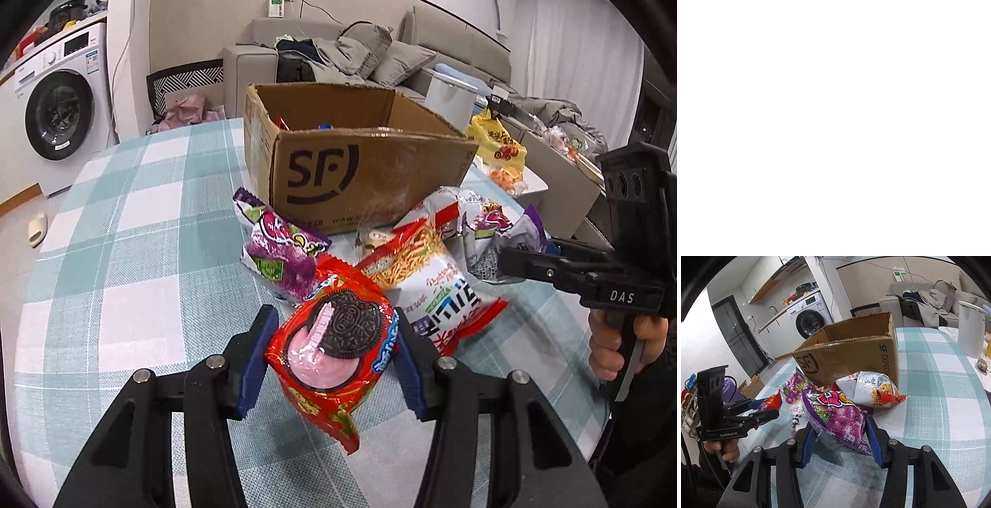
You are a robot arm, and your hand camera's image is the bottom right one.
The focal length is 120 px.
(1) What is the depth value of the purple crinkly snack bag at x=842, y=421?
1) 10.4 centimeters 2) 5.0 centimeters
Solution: 1
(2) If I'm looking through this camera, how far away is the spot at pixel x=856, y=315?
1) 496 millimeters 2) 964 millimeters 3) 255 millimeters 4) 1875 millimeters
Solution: 4
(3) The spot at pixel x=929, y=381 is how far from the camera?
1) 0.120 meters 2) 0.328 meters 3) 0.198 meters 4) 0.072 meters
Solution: 3
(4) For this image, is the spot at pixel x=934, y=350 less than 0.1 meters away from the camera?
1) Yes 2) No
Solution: 2
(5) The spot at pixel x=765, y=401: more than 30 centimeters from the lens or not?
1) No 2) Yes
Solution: 1
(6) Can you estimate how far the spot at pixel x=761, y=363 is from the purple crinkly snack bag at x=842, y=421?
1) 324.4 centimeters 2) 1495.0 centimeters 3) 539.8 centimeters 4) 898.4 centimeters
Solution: 1
